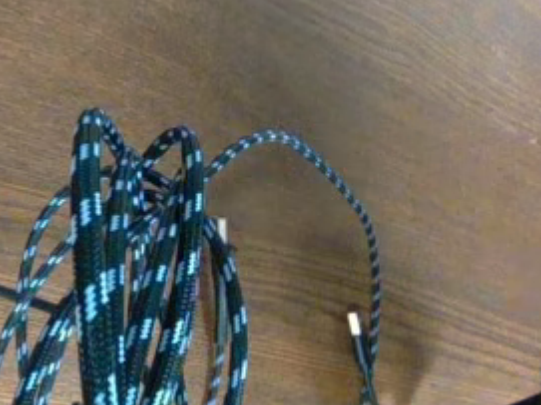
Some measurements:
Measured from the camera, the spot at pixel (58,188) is 0.283 meters away.
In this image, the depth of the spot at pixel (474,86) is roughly 0.495 meters.
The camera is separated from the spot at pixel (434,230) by 0.449 meters.
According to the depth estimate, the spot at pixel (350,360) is 0.388 meters from the camera.
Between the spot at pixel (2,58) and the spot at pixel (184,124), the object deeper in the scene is the spot at pixel (184,124).
